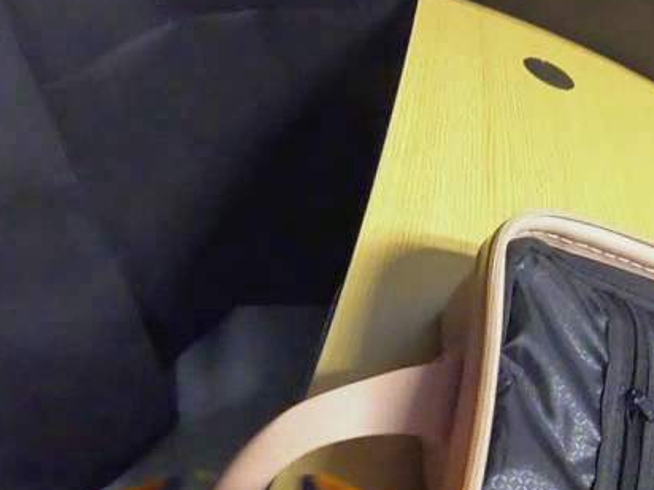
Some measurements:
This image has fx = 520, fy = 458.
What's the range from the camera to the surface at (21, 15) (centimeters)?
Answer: Somewhere near 29.1 centimeters.
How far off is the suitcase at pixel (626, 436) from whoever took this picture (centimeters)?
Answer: Close to 16.3 centimeters.
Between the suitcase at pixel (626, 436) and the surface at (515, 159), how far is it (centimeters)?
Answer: About 24.1 centimeters, straight-line.
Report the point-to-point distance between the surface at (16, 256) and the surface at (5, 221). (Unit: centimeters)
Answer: 3.9 centimeters
